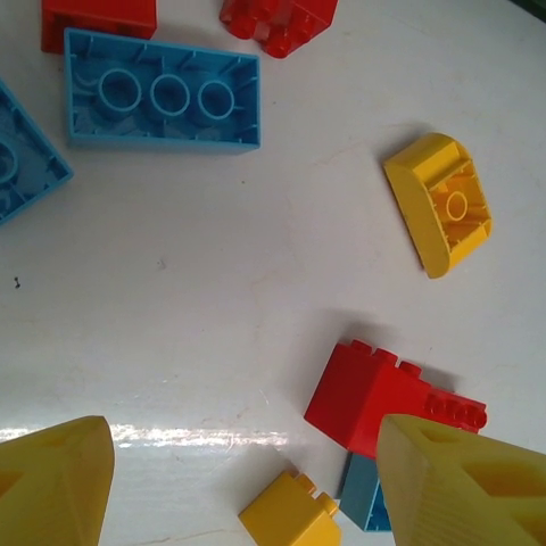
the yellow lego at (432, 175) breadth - 37 millimetres.
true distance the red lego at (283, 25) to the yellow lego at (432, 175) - 92 millimetres.
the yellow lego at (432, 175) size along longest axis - 59 millimetres.
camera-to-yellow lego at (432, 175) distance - 198 millimetres.
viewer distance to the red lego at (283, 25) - 162 millimetres.
